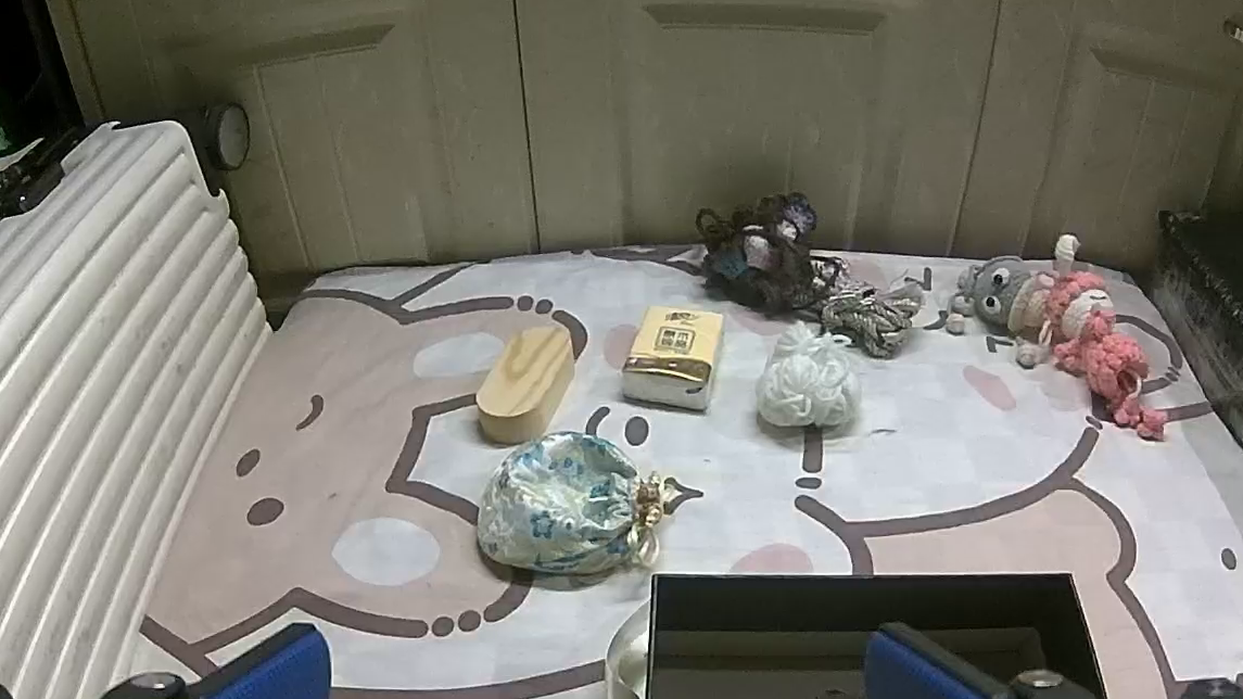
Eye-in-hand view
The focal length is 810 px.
If the pink crochet doll were slid straight toward the wooden block near column 527, row 383, would it move left or right across the image?
left

Does nudging the white roll on its right side, as the camera sees it, move it farther or closer, relative to the grey crochet toy?
farther

After rotating the image 180 degrees, is the white roll on the left or right of the grey crochet toy?
right

If the image were rotated 180 degrees, which side would the pink crochet doll be on, left or right?
left

